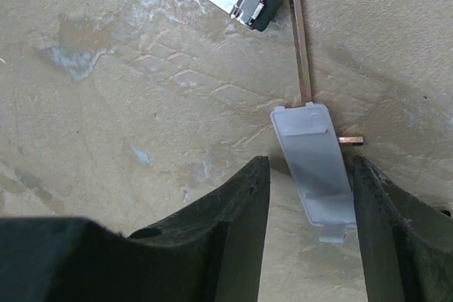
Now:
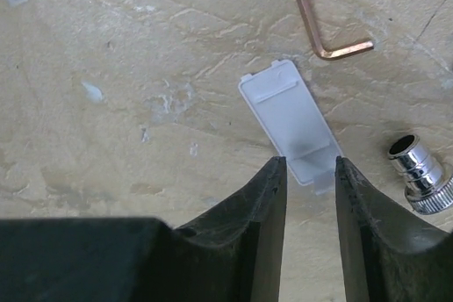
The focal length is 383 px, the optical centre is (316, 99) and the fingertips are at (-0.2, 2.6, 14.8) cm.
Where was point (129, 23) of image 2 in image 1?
[173, 96]
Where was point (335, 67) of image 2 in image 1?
[369, 141]
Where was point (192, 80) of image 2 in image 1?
[230, 149]
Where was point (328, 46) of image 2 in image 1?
[362, 122]
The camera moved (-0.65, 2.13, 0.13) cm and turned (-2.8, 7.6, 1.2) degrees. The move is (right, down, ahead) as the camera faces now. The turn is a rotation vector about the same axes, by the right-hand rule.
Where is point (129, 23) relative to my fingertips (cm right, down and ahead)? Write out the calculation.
Match in image 1: (173, 96)
Lens distortion: small
Without the rotation = (173, 96) rotated by (2.8, -7.6, -1.2) degrees = (111, 80)
Shift in y = 80 − 23 = 57 px
Pixels from centre = 80 − 99 = -19 px
Depth = (focal length × move down − pixels from centre × move ahead) / shift = (383 × 2.13 − (-19) × 0.13) / 57 = (815.79 − (-2.47)) / 57 = 818.26 / 57 = 14.4 cm
Right of the camera = (x − centre x) × depth / focal length = (129 − 316) × 14.4 / 383 = -7.0 cm
Down from the camera = (y − centre y) × depth / focal length = (23 − 99) × 14.4 / 383 = -2.9 cm
Offset = (right, down, depth) − fingertips = (-7.0, -2.9, 14.4) − (-0.2, 2.6, 14.8) = (-6.8, -5.5, -0.4) cm
Between the fingers? no
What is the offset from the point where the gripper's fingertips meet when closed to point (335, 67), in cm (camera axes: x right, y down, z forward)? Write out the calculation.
Match in image 1: (369, 141)
Lens distortion: small
Without the rotation = (369, 141) rotated by (2.8, -7.6, -1.2) degrees = (318, 121)
Shift in y = 121 − 67 = 54 px
Pixels from centre = 121 − 99 = 22 px
Depth = (focal length × move down − pixels from centre × move ahead) / shift = (383 × 2.13 − 22 × 0.13) / 54 = (815.79 − 2.86) / 54 = 812.93 / 54 = 15.1 cm
Right of the camera = (x − centre x) × depth / focal length = (335 − 316) × 15.1 / 383 = 0.7 cm
Down from the camera = (y − centre y) × depth / focal length = (67 − 99) × 15.1 / 383 = -1.3 cm
Offset = (right, down, depth) − fingertips = (0.7, -1.3, 15.1) − (-0.2, 2.6, 14.8) = (0.9, -3.9, 0.3) cm
Between the fingers? no
